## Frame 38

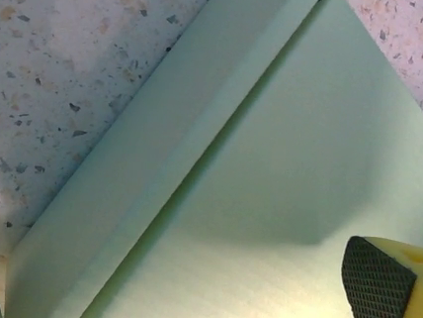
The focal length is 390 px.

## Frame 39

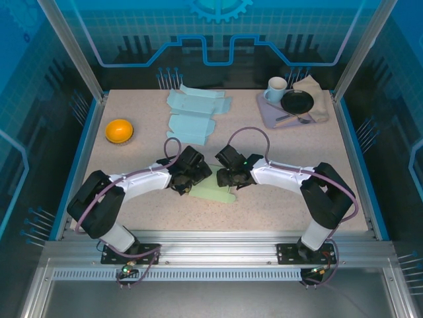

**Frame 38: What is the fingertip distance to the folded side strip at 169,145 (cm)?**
Around 3.1 cm.

